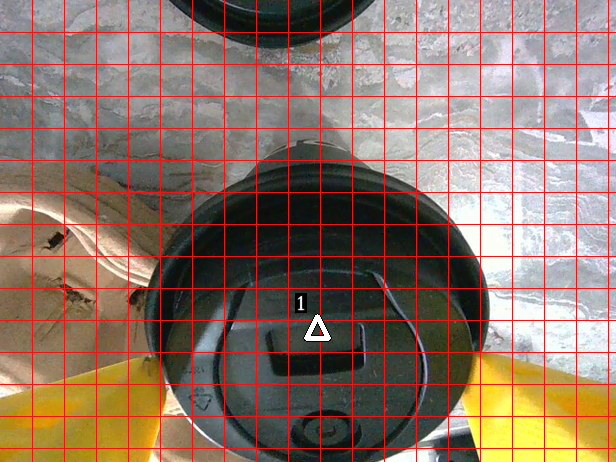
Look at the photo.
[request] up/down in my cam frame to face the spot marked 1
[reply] Up.
